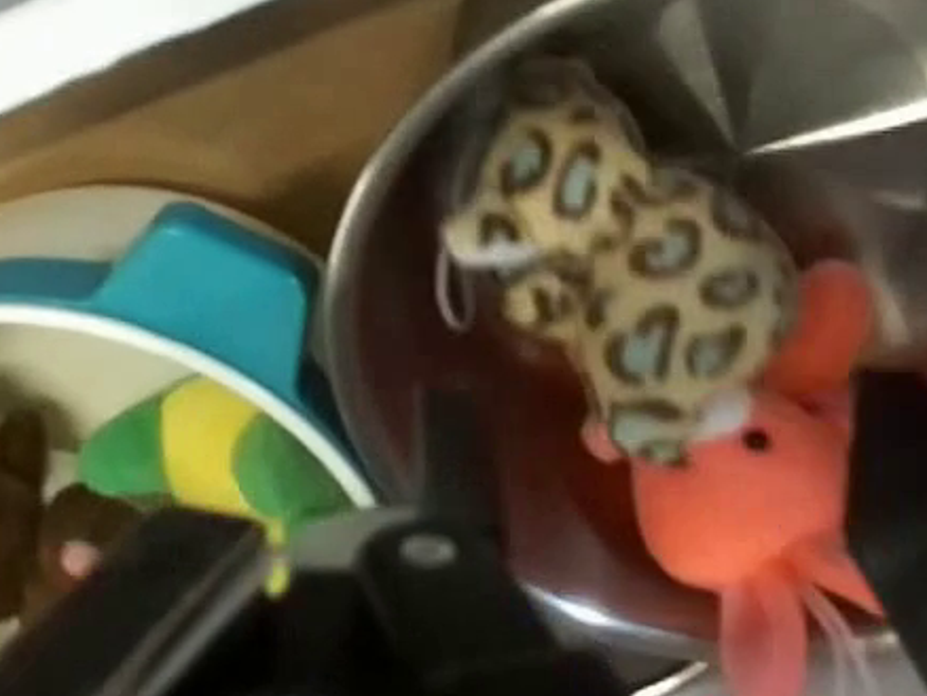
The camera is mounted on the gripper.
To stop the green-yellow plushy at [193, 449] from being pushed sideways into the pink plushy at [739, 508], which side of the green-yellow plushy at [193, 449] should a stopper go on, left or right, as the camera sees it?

right

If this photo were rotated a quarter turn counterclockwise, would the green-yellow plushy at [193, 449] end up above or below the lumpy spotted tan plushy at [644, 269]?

below

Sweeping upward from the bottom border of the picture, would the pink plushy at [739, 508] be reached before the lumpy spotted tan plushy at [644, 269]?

yes

